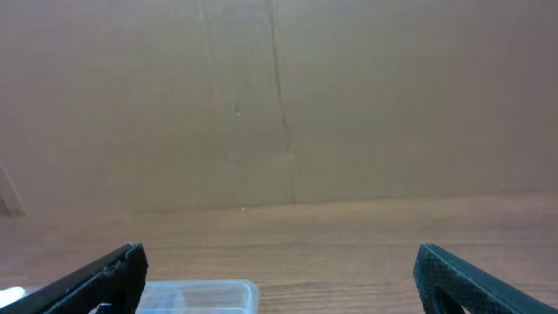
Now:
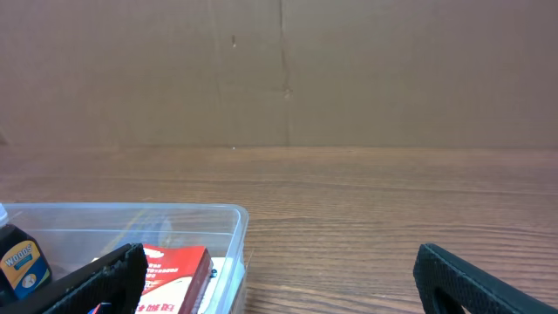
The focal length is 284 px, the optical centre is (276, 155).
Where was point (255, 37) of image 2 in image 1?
[256, 107]
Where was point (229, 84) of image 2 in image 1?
[235, 149]
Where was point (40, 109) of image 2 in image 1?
[59, 181]
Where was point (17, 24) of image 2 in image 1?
[45, 109]
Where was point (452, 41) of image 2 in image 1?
[439, 99]
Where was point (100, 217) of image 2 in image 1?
hidden
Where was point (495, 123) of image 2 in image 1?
[493, 170]
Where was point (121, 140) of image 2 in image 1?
[133, 207]
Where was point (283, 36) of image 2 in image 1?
[282, 104]
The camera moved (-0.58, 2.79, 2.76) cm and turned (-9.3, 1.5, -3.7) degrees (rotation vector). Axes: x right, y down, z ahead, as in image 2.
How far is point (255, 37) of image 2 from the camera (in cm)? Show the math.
In image 1: (256, 107)
Lens distortion: small
With the camera's turn undone = (256, 107) rotated by (9.3, -1.5, 3.7) degrees = (252, 56)
Disparity in y = 56 - 37 = 19 px
Pixels from centre = 56 - 155 = -99 px
Depth = (focal length * move down - pixels from centre * move ahead) / disparity = (284 * 2.79 - (-99) * 2.76) / 19 = (792.36 - (-273.24)) / 19 = 1065.6 / 19 = 56.1 cm
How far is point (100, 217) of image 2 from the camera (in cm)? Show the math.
In image 1: hidden, so can't triangulate
Depth: about 30.8 cm
